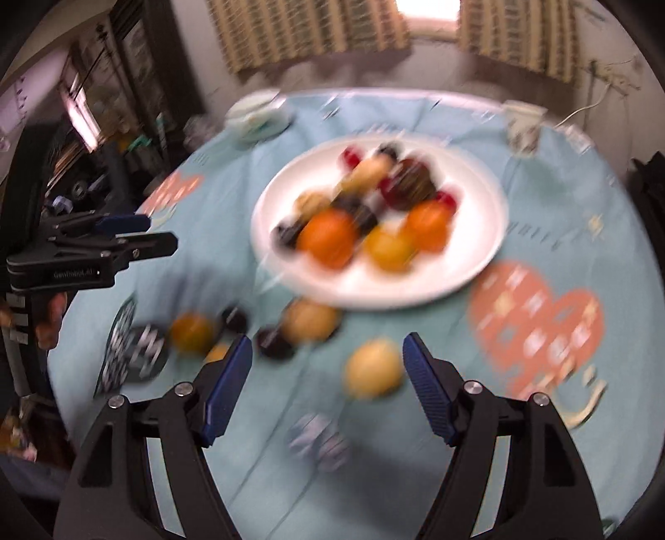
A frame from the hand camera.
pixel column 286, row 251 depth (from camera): 22.9 cm
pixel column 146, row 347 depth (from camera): 21.9 cm
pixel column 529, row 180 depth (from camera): 25.1 cm
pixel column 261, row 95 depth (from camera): 40.8 cm
